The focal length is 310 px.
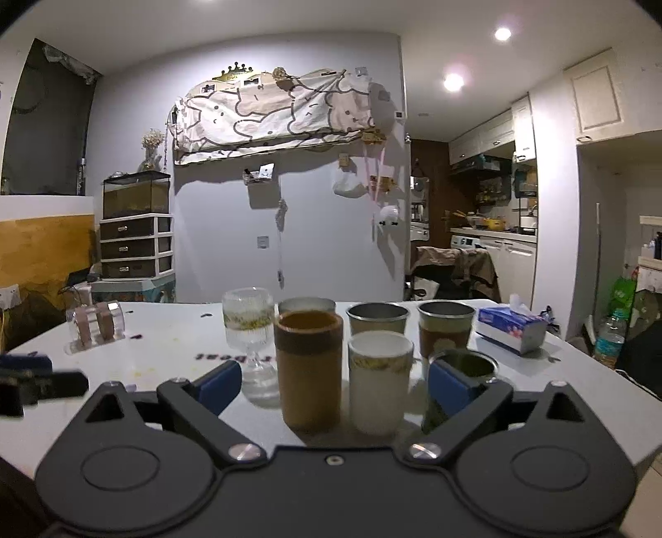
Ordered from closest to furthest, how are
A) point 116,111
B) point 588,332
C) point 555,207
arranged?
point 116,111
point 588,332
point 555,207

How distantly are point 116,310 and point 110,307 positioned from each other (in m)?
0.016

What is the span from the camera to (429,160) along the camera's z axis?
330.0 centimetres

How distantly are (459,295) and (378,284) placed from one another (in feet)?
1.293

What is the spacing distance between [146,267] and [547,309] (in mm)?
2254

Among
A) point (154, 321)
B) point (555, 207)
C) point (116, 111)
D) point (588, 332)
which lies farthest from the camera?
point (555, 207)

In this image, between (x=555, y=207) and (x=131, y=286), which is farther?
(x=555, y=207)

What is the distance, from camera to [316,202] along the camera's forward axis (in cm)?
134.9

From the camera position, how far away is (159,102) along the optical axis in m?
1.195

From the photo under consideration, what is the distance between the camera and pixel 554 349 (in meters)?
0.470

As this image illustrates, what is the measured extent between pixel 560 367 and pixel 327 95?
136.9 cm

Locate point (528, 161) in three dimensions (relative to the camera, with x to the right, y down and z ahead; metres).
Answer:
(1.382, -0.915, 1.791)

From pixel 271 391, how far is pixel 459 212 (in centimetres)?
342.1

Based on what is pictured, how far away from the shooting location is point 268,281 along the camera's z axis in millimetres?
1414

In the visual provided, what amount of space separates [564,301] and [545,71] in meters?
1.438

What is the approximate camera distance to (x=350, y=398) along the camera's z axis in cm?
30.2

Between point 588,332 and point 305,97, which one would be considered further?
point 588,332

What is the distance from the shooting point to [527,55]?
1.104m

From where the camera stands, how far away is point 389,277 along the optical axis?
1426mm

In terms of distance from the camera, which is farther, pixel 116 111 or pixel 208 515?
pixel 116 111

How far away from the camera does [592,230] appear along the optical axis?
1324mm

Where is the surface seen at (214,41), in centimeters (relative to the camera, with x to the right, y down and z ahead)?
(-65.5, -130.1, 114.0)

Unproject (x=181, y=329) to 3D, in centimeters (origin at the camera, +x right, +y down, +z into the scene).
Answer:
(-34.1, 9.1, 60.4)
